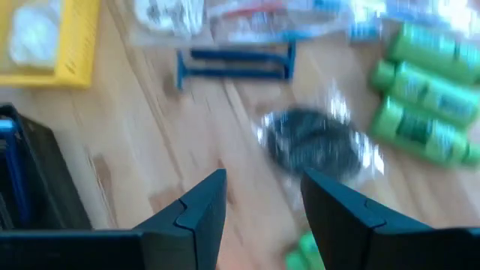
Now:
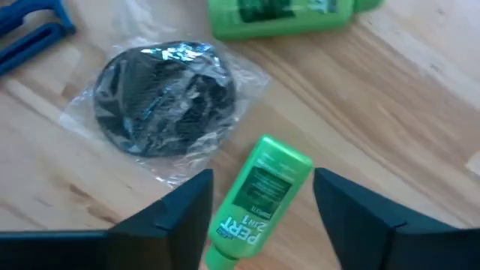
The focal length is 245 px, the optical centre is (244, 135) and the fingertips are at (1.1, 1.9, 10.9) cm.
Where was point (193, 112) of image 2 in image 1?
[326, 160]
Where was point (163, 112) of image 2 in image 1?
[311, 152]
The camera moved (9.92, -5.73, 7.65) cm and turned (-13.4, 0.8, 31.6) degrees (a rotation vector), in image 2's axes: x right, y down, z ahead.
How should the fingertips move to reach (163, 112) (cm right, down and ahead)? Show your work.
In image 1: (311, 152)
Lens distortion: small
Without the rotation = (311, 152) rotated by (13.4, -0.8, -31.6) degrees = (293, 59)
Shift in x = 293 − 163 = 130 px
Pixels from centre = 293 − 244 = 49 px
Depth = (focal length × move right − pixels from centre × move ahead) ÷ shift = (245 × 9.92 − 49 × 7.65) ÷ 130 = (2430.4 − 374.85) ÷ 130 = 2055.55 ÷ 130 = 15.8 cm
Right of the camera = (x − centre x) × depth ÷ focal length = (163 − 244) × 15.8 ÷ 245 = -5.2 cm
Down from the camera = (y − centre y) × depth ÷ focal length = (112 − 135) × 15.8 ÷ 245 = -1.5 cm
Offset = (right, down, depth) − fingertips = (-5.2, -1.5, 15.8) − (1.1, 1.9, 10.9) = (-6.3, -3.4, 4.9) cm
Between the fingers? no
